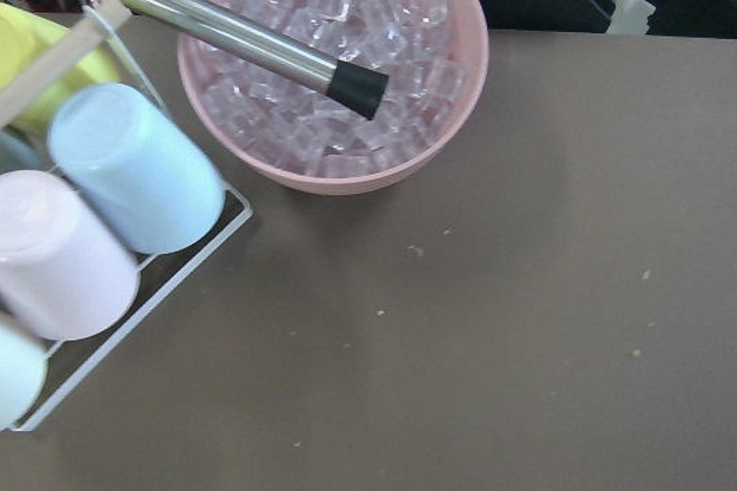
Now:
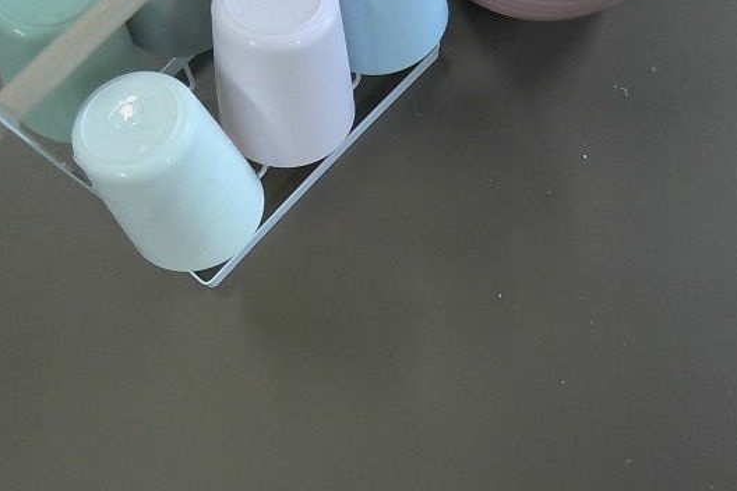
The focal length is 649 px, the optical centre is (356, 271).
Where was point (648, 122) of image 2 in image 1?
[439, 278]
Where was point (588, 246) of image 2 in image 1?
[379, 396]
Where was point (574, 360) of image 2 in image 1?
out of view
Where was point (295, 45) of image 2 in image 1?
[35, 259]
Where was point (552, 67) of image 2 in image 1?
[355, 226]
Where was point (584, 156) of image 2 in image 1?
[380, 310]
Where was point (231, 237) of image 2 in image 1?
[4, 410]
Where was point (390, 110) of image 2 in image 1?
[206, 264]
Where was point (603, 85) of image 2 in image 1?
[401, 243]
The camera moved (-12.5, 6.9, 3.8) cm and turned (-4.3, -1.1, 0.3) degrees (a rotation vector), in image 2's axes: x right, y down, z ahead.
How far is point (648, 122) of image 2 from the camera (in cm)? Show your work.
Match in image 1: (439, 278)
Lens distortion: small
Without the rotation = (439, 278) rotated by (4.3, 1.1, -0.3) degrees = (452, 229)
Shift in x = 452 − 648 = -196 px
Pixels from centre = 452 − 356 = 96 px
Depth = (focal length × move right − pixels from centre × move ahead) ÷ shift = (649 × (-12.5) − 96 × 3.8) ÷ (-196) = (-8112.5 − 364.8) ÷ (-196) = -8477.3 ÷ (-196) = 43.3 cm
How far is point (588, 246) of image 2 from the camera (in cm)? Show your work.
Match in image 1: (379, 396)
Lens distortion: small
Without the rotation = (379, 396) rotated by (4.3, 1.1, -0.3) degrees = (392, 346)
Shift in x = 392 − 588 = -196 px
Pixels from centre = 392 − 356 = 36 px
Depth = (focal length × move right − pixels from centre × move ahead) ÷ shift = (649 × (-12.5) − 36 × 3.8) ÷ (-196) = (-8112.5 − 136.8) ÷ (-196) = -8249.3 ÷ (-196) = 42.1 cm
